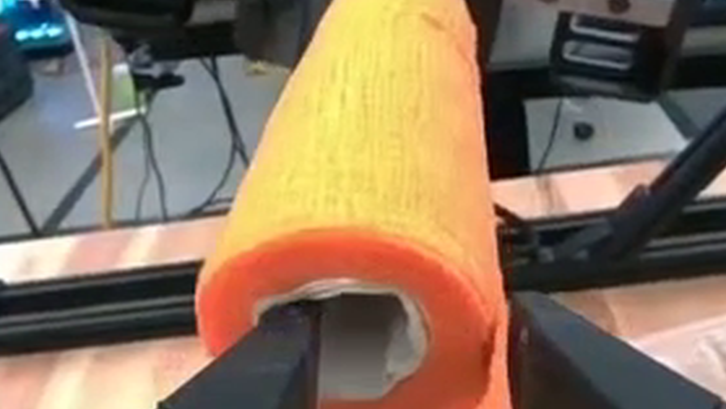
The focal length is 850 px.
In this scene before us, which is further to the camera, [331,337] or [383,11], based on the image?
[383,11]

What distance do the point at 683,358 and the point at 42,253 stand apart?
1.768 ft

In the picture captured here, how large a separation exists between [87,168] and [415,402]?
3.461 meters

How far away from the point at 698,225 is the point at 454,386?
0.541 metres

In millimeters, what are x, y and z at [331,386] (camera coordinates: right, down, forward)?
(-4, 24, 113)

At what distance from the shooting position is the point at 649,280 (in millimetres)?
572

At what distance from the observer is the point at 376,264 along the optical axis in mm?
104

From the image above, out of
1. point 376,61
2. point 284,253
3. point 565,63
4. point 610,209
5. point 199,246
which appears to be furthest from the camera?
point 199,246

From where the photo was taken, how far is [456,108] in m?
0.140

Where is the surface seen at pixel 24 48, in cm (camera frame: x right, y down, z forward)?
(-176.4, -81.4, 433.6)

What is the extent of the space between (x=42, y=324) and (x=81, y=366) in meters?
0.052

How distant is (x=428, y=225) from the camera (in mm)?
107

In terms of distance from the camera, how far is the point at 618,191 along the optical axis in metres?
0.679

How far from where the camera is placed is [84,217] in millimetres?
3007

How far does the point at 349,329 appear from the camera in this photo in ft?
0.378

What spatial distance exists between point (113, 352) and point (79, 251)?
6.71 inches

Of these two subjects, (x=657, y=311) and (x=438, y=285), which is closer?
(x=438, y=285)

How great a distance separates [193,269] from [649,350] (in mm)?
340

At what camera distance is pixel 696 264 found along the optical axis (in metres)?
0.567

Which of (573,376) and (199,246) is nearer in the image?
(573,376)

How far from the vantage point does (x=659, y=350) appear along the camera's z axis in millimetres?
506

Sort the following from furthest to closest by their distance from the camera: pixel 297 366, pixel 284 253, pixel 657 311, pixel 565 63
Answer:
1. pixel 657 311
2. pixel 565 63
3. pixel 284 253
4. pixel 297 366

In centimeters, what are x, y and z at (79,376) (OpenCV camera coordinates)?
(-19.5, 11.8, 57.6)
